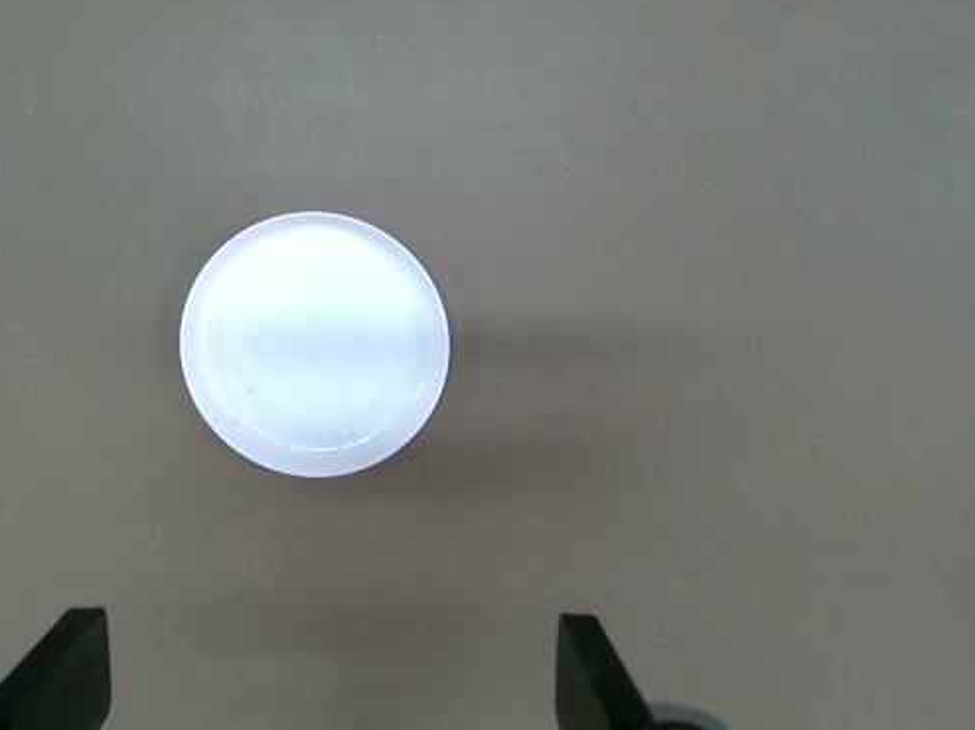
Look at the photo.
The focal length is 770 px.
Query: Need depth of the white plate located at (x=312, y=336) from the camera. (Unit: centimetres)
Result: 53.7
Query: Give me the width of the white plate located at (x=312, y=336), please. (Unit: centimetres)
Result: 18.4
